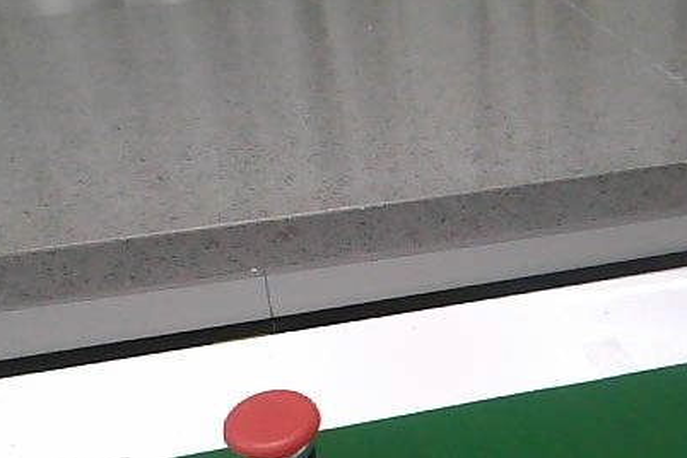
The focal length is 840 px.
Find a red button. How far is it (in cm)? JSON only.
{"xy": [272, 426], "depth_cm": 31.2}
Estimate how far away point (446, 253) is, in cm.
62.5
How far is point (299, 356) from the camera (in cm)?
60.9
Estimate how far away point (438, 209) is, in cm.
59.4
